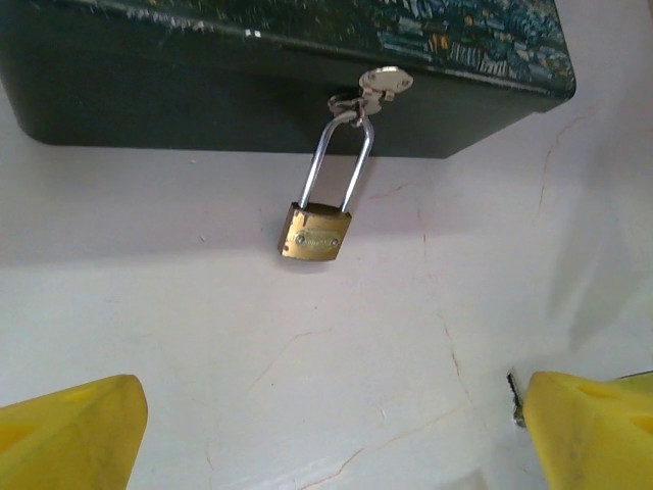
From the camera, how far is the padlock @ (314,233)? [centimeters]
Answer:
18.8 centimeters.
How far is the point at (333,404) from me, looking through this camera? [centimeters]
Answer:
19.7 centimeters.
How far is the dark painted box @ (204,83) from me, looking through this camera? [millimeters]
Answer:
135 millimeters.
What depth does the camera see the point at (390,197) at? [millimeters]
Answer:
241 millimeters.
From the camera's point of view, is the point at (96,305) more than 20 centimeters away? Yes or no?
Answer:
No.
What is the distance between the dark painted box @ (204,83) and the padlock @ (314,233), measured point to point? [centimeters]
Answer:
8.0 centimeters.
